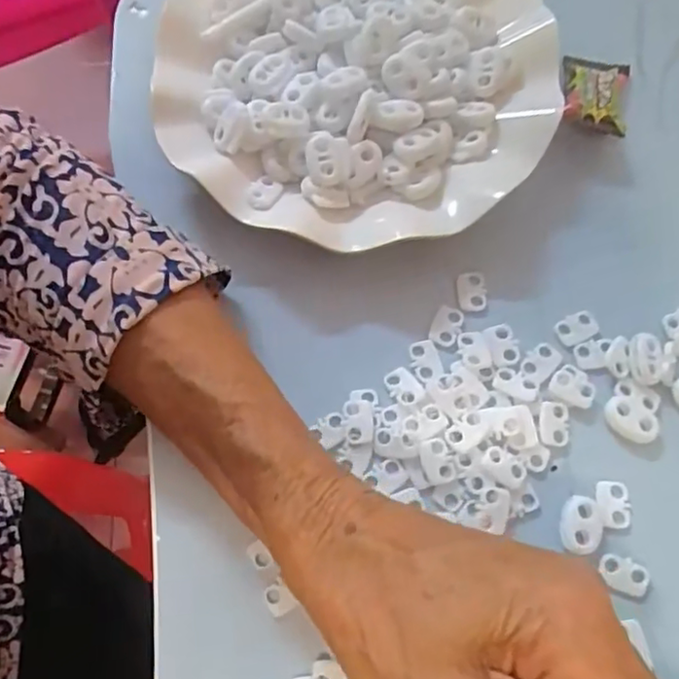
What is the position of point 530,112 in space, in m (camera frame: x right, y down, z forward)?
(0.087, -0.104, 0.304)

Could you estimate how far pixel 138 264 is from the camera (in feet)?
0.744

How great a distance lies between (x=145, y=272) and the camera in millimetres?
226

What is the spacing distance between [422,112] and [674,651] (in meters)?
0.238

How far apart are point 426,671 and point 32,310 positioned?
0.606 ft

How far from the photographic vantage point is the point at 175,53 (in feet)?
0.970

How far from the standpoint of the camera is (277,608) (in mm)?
234

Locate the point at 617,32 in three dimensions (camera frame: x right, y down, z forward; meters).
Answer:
(0.139, -0.155, 0.338)

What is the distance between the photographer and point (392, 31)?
295 millimetres

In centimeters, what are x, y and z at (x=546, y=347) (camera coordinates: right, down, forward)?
(8.8, 0.4, 27.9)

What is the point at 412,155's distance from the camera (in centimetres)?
28.0

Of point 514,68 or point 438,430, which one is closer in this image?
point 438,430

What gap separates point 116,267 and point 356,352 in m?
0.106

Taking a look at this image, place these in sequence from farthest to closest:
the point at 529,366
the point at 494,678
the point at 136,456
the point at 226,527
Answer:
the point at 136,456 → the point at 529,366 → the point at 226,527 → the point at 494,678

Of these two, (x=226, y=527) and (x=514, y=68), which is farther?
(x=514, y=68)

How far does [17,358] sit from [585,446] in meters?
0.771

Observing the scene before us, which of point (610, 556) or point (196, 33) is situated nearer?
point (610, 556)

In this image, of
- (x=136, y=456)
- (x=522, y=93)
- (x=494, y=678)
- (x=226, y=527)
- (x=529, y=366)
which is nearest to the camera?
(x=494, y=678)

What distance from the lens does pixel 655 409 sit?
0.271 meters

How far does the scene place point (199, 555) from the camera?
0.783ft

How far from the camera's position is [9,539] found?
34.6cm

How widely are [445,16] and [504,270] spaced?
0.404 ft

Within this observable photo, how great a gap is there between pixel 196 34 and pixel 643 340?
0.804 ft
